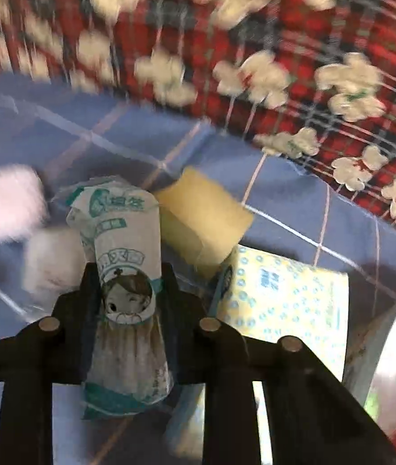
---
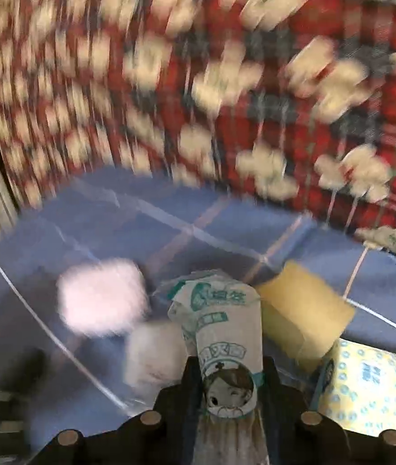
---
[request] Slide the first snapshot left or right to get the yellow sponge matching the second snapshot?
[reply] right
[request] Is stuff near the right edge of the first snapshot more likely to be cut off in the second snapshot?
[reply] yes
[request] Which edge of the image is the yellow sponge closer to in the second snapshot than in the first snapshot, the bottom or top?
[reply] bottom
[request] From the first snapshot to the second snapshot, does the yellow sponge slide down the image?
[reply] yes
